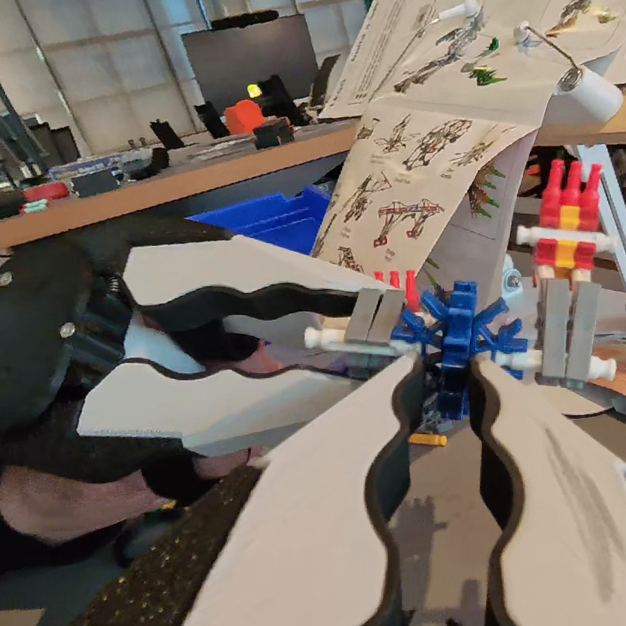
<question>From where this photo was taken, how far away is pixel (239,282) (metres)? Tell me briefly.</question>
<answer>The z-distance from the camera to pixel (239,282) is 0.200 metres.</answer>
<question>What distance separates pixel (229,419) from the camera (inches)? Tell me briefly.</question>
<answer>Along the camera's viewing axis, pixel (229,419) is 7.0 inches out.</answer>
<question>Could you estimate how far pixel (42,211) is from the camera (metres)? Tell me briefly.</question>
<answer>Pixel (42,211) has a depth from the camera of 0.925 metres.</answer>
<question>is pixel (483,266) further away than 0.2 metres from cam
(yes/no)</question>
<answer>Yes</answer>
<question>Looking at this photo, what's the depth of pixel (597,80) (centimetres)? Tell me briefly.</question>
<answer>In this image, the depth of pixel (597,80) is roughly 26.4 centimetres.</answer>
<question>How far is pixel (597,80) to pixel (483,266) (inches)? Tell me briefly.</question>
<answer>The Euclidean distance from pixel (597,80) to pixel (483,266) measures 4.0 inches.</answer>
